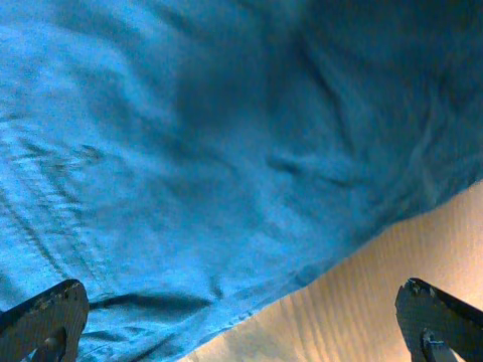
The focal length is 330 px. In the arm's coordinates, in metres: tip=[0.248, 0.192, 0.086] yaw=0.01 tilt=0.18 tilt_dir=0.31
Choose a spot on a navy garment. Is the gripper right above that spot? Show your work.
Navy garment: pixel (177, 146)
Going straight down, the gripper lands at: (217, 189)
Offset right in the picture ≈ -0.018 m
Offset up in the picture ≈ 0.023 m
Picture right, in the arm's axes = (cos(yaw), sin(yaw)) = (cos(0.01), sin(0.01)) = (1.000, 0.010)
Picture up, in the arm's axes = (-sin(yaw), cos(yaw)) = (-0.010, 1.000)
Move = offset right × picture right + offset up × picture up = -0.018 × (1.000, 0.010) + 0.023 × (-0.010, 1.000) = (-0.018, 0.023) m
New position = tip + move = (0.248, 0.192) + (-0.018, 0.023) = (0.230, 0.215) m
Length of the move = √((-0.018)² + 0.023²) = 0.029 m
Lined up (within 0.02 m)? 0.029 ≥ 0.02, so no
